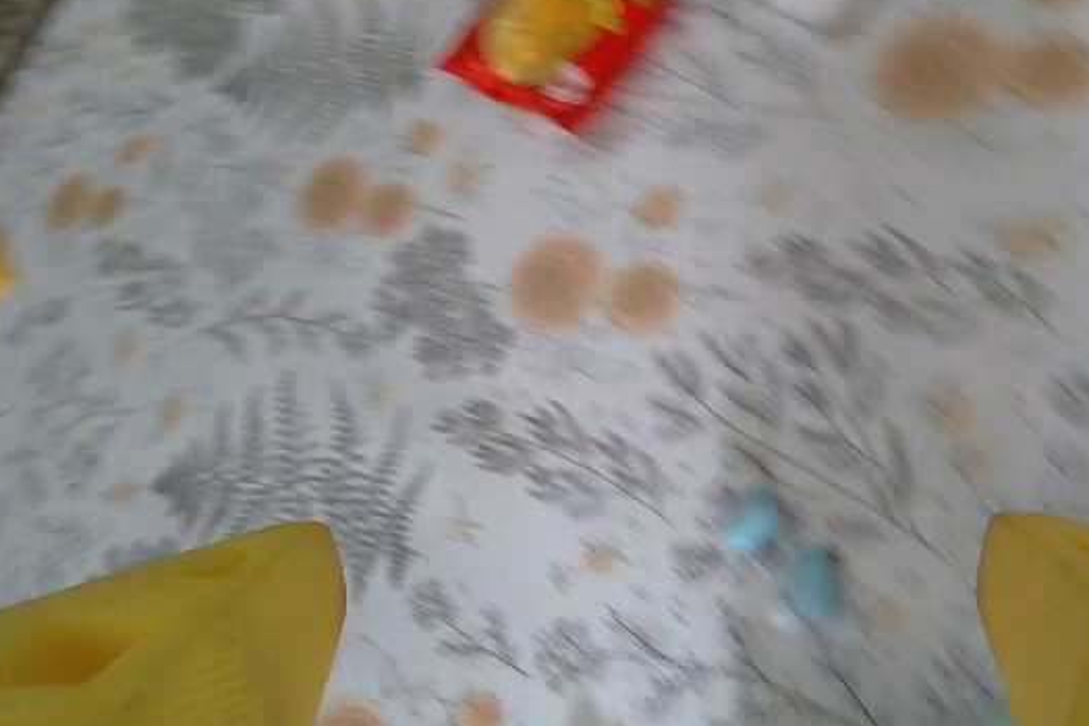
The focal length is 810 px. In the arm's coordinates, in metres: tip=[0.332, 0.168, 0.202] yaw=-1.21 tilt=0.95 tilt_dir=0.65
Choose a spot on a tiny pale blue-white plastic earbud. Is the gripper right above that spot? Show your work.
Tiny pale blue-white plastic earbud: at (754, 525)
Going straight down, the gripper lands at: (881, 608)
Gap right in the image ≈ -0.035 m
Gap up in the image ≈ 0.025 m
Image right, in the arm's axes = (cos(yaw), sin(yaw)) = (cos(-1.21), sin(-1.21)) = (0.353, -0.936)
Image up, in the arm's axes = (-sin(yaw), cos(yaw)) = (0.936, 0.353)
Move = gap right * image right + gap up * image up = -0.035 * (0.353, -0.936) + 0.025 * (0.936, 0.353) = (0.011, 0.042) m
Goal = tip + move = (0.332, 0.168) + (0.011, 0.042) = (0.343, 0.210) m
Distance to move = sqrt(0.011^2 + 0.042^2) = 0.043 m
Lined up (within 0.02 m)? 0.043 >= 0.02, so no
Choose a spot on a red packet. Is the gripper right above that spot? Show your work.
Red packet: at (565, 28)
Going straight down, the gripper lands at: (881, 608)
Gap right in the image ≈ -0.106 m
Gap up in the image ≈ 0.244 m
Image right, in the arm's axes = (cos(yaw), sin(yaw)) = (cos(-1.21), sin(-1.21)) = (0.353, -0.936)
Image up, in the arm's axes = (-sin(yaw), cos(yaw)) = (0.936, 0.353)
Move = gap right * image right + gap up * image up = -0.106 * (0.353, -0.936) + 0.244 * (0.936, 0.353) = (0.191, 0.185) m
Goal = tip + move = (0.332, 0.168) + (0.191, 0.185) = (0.523, 0.353) m
Distance to move = sqrt(0.191^2 + 0.185^2) = 0.266 m
Lined up (within 0.02 m)? 0.266 >= 0.02, so no
